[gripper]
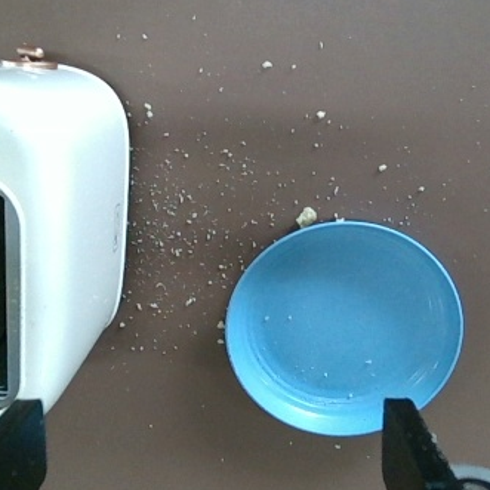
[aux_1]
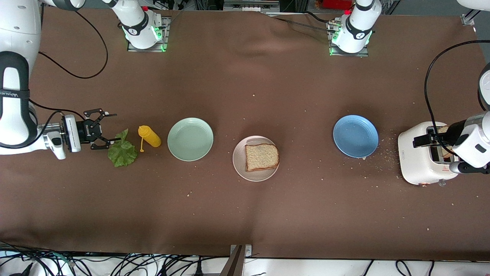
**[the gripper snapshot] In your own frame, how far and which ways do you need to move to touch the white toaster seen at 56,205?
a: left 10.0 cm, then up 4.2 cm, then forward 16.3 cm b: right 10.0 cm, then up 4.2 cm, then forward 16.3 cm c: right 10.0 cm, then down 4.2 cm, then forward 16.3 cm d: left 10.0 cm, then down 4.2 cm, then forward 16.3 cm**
a

